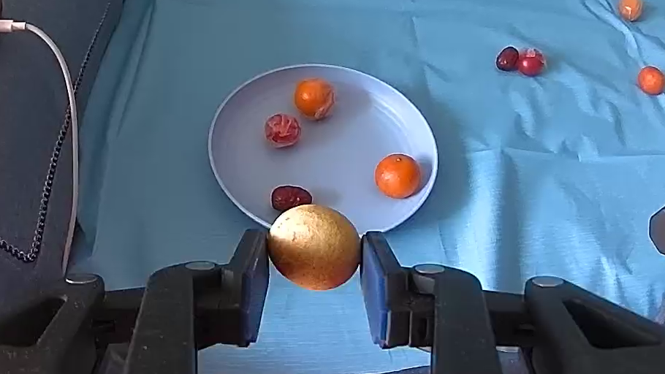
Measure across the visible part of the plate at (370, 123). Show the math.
Actual span: about 20.3 cm
Edge pixels: (208, 139), (437, 156)
Span in the image = sqrt((437 - 208)^2 + (156 - 139)^2) = 230 px
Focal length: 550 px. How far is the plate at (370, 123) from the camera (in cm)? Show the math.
Depth = focal length * actual span / span in the image = 550 * 20.3 / 230 = 48.5 cm
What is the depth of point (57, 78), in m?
0.413
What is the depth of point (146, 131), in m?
0.477
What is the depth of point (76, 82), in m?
0.471
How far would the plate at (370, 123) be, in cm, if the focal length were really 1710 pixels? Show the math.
Depth = focal length * actual span / span in the image = 1710 * 20.3 / 230 = 150.9 cm
